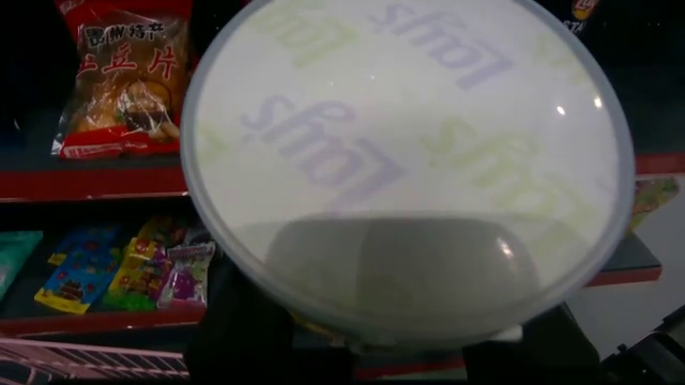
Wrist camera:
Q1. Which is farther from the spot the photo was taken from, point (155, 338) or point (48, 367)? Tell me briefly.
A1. Point (155, 338).

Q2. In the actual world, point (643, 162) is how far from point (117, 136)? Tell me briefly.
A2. roughly 782 millimetres

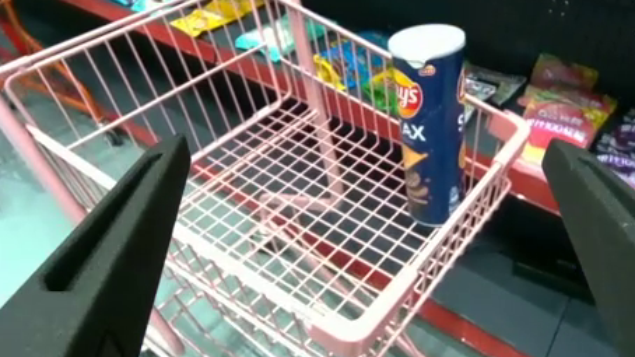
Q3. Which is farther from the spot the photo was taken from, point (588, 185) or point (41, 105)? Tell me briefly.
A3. Point (41, 105).

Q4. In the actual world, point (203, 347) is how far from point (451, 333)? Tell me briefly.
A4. roughly 543 millimetres

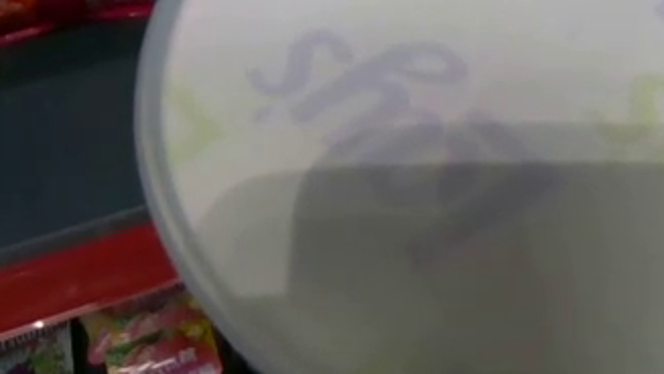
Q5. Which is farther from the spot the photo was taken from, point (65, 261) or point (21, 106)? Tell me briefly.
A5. Point (21, 106).

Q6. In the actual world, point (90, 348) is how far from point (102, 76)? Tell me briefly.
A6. roughly 422 millimetres

